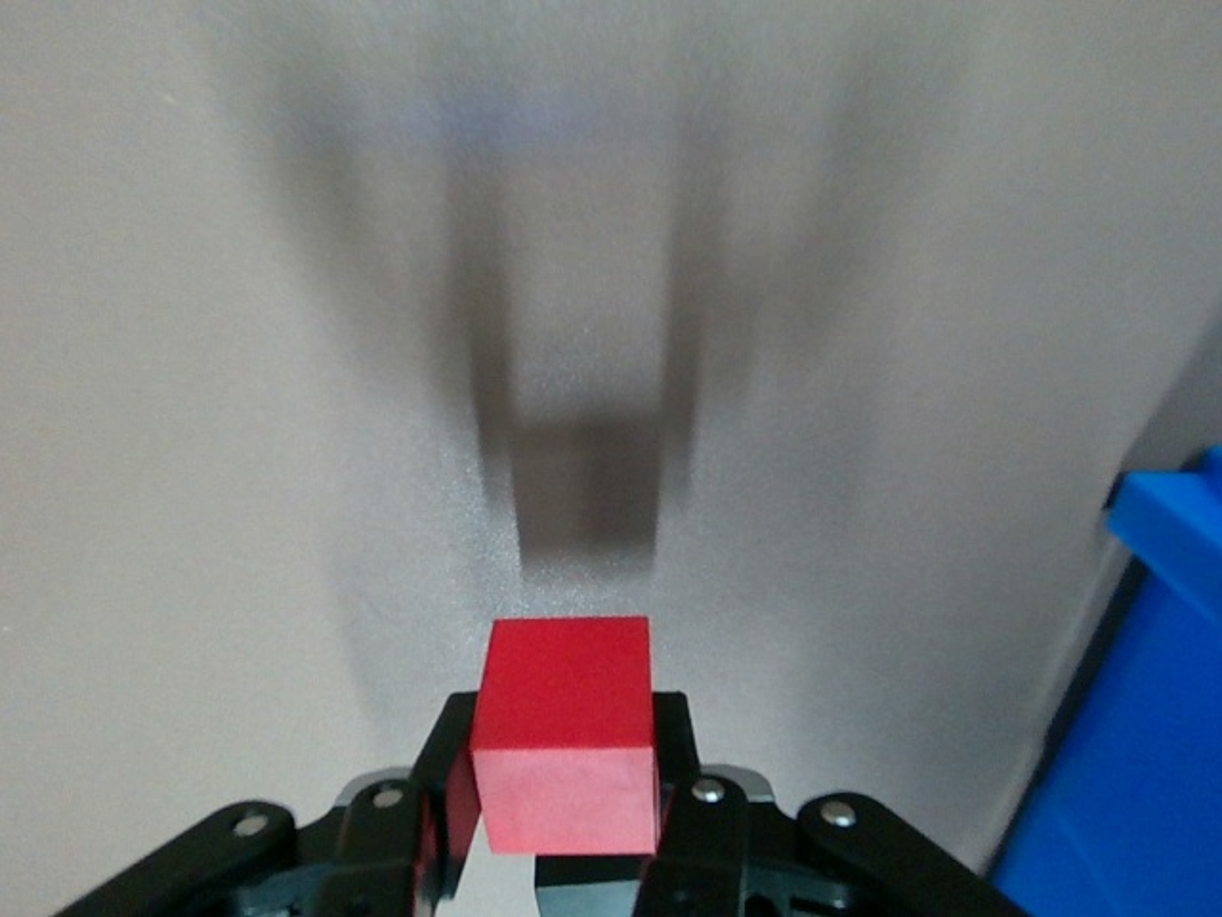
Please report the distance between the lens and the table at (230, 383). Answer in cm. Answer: approx. 17.0 cm
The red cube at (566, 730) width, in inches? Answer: approx. 1.3 in
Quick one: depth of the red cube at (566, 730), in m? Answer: approx. 0.141 m
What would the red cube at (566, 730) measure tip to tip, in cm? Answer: approx. 4.8 cm
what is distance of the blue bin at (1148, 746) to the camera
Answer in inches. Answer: approx. 7.8 in
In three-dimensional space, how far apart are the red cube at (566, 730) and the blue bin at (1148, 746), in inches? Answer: approx. 6.5 in
